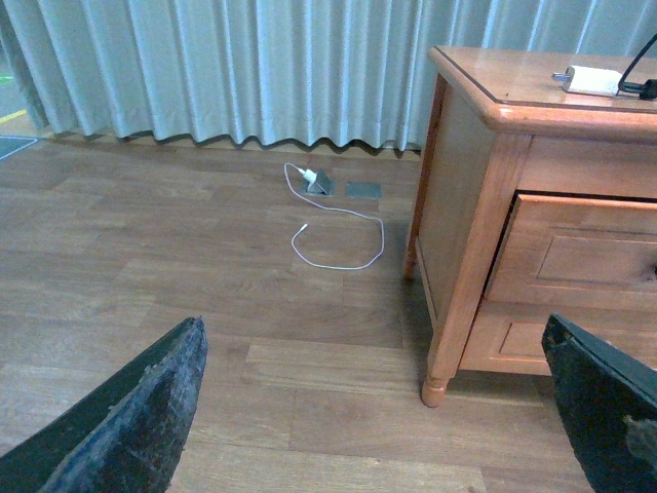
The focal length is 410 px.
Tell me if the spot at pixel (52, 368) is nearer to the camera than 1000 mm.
yes
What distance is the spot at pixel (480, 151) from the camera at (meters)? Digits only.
0.459
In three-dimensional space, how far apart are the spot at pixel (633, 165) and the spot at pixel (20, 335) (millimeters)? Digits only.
1059
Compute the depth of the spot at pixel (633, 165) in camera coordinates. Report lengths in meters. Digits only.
0.424
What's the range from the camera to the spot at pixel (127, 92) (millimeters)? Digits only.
1631
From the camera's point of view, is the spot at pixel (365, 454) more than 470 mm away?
yes
